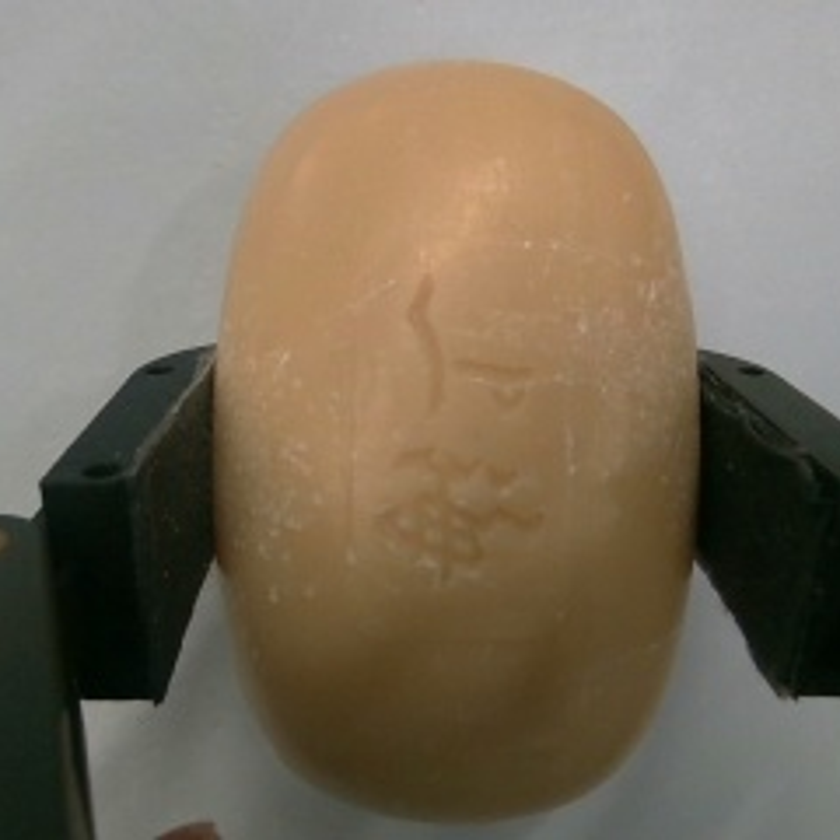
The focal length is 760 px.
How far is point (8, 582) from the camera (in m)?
0.065
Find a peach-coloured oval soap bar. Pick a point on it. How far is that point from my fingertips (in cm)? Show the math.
Where the fingertips would meet: at (432, 387), depth ≈ 10.8 cm
Peach-coloured oval soap bar: at (456, 379), depth ≈ 7.2 cm
Ahead = object depth - fingertip depth = 7.2 - 10.8 = -3.6 cm
Right of the fingertips ≈ 0.1 cm
Down from the fingertips ≈ 0.1 cm
Distance = √(ahead² + right² + down²) = √((-3.6)² + 0.1² + 0.1²) = 3.6 cm
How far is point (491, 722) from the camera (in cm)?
7.6
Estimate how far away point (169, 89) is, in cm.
12.3
